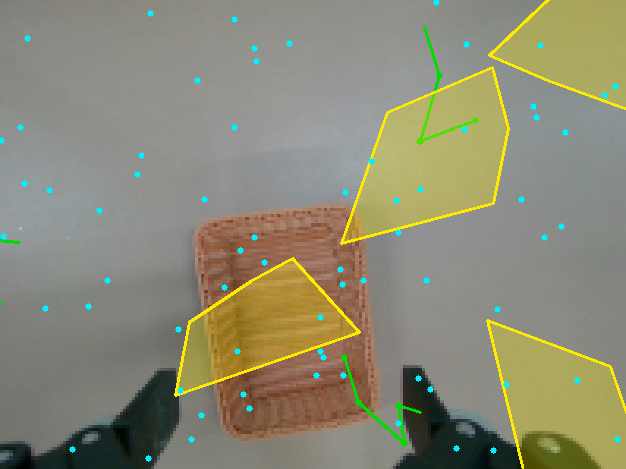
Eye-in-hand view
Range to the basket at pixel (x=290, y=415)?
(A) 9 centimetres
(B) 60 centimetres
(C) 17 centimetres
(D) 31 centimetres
B
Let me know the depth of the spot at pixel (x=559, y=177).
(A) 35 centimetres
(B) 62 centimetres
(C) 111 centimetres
B
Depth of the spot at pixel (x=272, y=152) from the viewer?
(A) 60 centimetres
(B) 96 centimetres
A
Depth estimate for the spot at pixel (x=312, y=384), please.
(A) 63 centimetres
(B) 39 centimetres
A
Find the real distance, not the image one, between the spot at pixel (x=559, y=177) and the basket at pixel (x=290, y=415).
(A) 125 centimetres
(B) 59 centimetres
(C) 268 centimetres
B
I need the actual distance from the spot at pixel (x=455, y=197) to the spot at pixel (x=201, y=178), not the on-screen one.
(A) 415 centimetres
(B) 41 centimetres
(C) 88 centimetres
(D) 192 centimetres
B
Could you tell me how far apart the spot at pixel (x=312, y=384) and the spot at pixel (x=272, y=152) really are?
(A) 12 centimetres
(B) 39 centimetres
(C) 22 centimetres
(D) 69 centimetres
B
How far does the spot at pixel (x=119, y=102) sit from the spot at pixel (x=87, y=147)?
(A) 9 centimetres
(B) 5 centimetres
A
